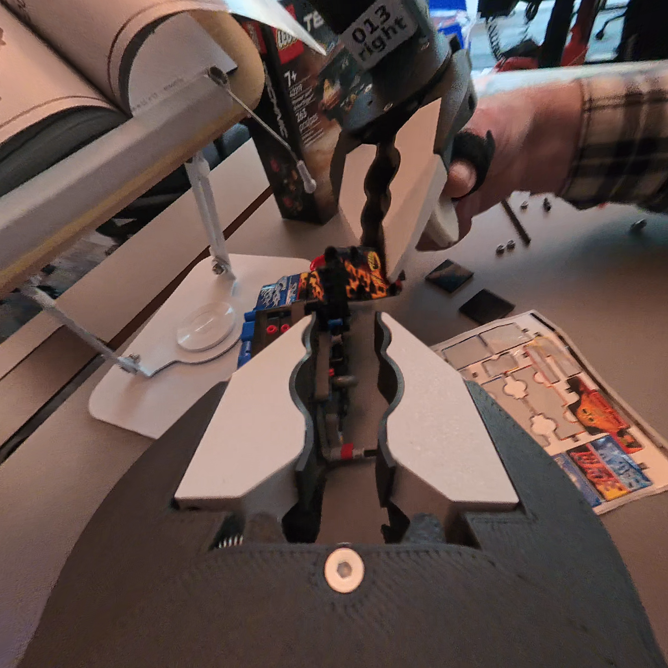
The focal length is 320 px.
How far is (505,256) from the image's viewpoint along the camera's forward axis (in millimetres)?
305

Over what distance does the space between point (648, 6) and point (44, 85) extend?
6.450 feet

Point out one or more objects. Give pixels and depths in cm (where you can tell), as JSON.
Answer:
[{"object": "sticker sheet", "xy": [541, 402], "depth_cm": 21.4}, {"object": "model", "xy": [279, 300]}]

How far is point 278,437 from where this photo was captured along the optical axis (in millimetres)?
75

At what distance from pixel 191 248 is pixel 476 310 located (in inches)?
14.71

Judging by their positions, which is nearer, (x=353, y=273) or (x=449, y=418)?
(x=449, y=418)

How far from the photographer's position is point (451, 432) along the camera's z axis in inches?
2.95

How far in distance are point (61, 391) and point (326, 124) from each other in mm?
393

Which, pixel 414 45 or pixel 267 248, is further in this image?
pixel 267 248

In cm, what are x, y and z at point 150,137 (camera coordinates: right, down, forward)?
(-10.4, -11.2, 19.3)

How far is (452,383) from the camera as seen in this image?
0.297 ft

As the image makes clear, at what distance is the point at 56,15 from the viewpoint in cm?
16.5

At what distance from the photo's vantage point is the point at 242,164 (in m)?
0.582

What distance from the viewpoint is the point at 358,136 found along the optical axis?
21.2cm

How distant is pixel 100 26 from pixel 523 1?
67.87 inches

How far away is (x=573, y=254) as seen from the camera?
287mm

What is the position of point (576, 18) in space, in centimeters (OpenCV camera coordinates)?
(120.3, -155.3, 160.0)

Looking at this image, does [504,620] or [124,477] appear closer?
[504,620]
